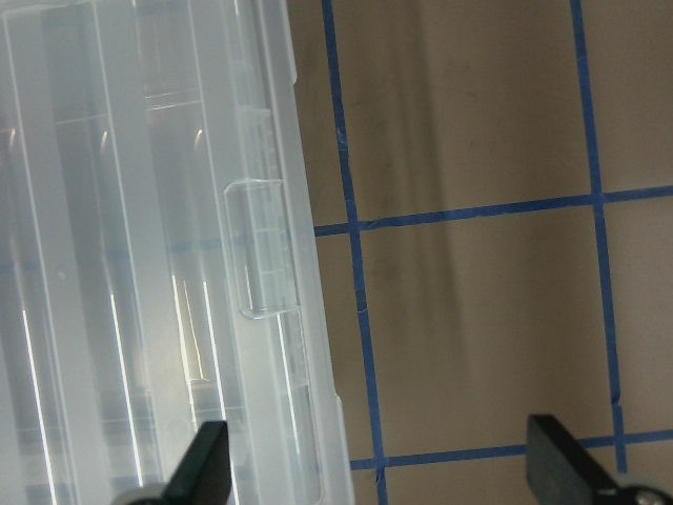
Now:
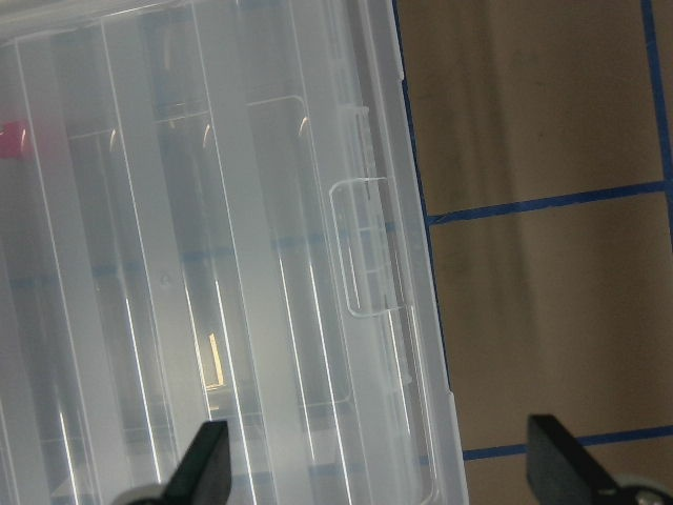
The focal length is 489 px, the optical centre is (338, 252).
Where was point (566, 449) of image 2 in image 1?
on the gripper
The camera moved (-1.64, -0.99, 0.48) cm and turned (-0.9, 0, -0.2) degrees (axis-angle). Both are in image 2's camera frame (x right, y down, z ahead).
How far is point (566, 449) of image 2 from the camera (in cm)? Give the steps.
In image 1: it moves with the camera, so can't triangulate
Estimated depth ~ 12.3 cm
